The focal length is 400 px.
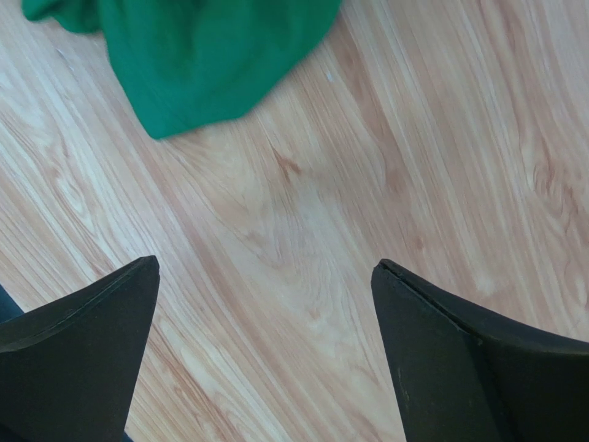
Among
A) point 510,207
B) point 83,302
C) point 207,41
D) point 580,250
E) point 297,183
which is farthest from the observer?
point 580,250

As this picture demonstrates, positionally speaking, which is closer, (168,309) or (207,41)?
(207,41)

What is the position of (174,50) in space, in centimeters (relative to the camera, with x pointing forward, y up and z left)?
(21.2, 9.3, 6.6)

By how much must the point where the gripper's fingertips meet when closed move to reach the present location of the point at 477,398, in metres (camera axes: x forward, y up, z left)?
(-0.071, -0.018, -0.047)

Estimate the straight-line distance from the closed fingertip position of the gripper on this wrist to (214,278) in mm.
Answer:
130

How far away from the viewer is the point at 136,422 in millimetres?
292

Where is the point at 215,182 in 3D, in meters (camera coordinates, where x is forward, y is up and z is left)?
(0.251, 0.025, 0.051)

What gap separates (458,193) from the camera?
11.13 inches

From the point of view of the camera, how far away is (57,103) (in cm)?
22.1

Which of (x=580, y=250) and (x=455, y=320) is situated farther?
(x=580, y=250)

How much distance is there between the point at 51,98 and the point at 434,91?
0.772 ft

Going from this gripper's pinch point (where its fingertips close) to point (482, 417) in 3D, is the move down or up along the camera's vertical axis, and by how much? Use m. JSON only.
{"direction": "down", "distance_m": 0.020}

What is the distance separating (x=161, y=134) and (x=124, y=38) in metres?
0.055

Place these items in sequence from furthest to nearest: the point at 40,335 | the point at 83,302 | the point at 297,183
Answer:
the point at 297,183
the point at 83,302
the point at 40,335

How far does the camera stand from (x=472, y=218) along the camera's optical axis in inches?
11.44

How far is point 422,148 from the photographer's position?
269 millimetres

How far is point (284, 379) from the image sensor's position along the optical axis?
30.3cm

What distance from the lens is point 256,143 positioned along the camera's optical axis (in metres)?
0.249

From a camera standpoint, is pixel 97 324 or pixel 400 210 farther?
pixel 400 210

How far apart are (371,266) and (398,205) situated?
0.047 metres

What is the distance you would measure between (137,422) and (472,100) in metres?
0.331

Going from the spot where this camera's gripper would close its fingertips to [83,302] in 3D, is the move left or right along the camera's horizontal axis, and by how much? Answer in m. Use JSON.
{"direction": "left", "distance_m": 0.041}

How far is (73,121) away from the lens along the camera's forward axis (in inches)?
8.87

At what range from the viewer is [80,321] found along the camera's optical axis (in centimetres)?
8.6

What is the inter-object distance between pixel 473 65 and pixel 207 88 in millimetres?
169

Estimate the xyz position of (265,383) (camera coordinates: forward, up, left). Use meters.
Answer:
(0.301, -0.124, 0.023)

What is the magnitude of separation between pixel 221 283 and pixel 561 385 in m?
0.233
